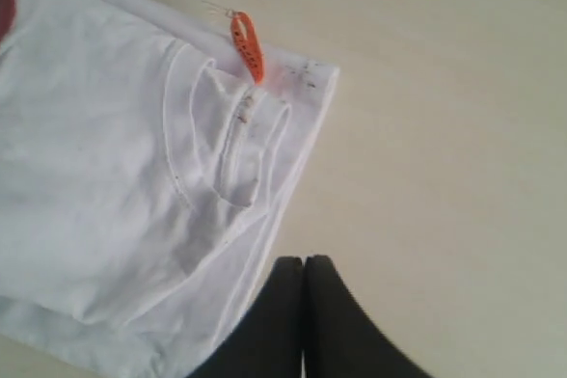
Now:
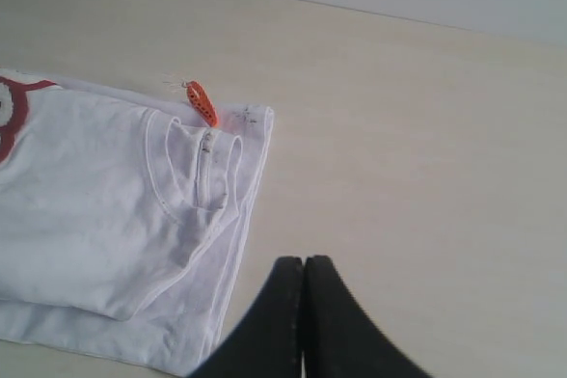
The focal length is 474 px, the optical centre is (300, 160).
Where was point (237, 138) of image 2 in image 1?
[286, 108]
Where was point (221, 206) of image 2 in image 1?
[248, 203]
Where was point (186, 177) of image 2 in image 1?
[210, 148]
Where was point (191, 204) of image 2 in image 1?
[211, 186]
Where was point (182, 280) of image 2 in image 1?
[186, 286]
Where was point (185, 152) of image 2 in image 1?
[214, 116]
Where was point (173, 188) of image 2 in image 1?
[191, 160]
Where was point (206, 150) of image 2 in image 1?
[243, 120]
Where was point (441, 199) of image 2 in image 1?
[532, 236]
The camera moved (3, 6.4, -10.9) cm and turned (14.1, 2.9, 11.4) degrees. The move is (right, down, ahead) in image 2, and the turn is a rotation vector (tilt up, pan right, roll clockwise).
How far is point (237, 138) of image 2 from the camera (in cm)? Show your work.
In image 1: (286, 108)
Lens distortion: small
Without the rotation = (286, 108) rotated by (-14.1, -2.9, -11.4) degrees = (263, 231)
Disparity in y = 231 - 138 = 93 px
Pixels from centre = 231 - 160 = 71 px
Depth = (focal length * move down - pixels from centre * move ahead) / disparity = (474 * 6.4 - 71 * (-10.9)) / 93 = (3033.6 - (-773.9)) / 93 = 3807.5 / 93 = 40.9 cm
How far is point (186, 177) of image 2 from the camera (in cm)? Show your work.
In image 1: (210, 148)
Lens distortion: small
Without the rotation = (210, 148) rotated by (-14.1, -2.9, -11.4) degrees = (193, 288)
Disparity in y = 288 - 177 = 111 px
Pixels from centre = 288 - 160 = 128 px
Depth = (focal length * move down - pixels from centre * move ahead) / disparity = (474 * 6.4 - 128 * (-10.9)) / 111 = (3033.6 - (-1395.2)) / 111 = 4428.8 / 111 = 39.9 cm
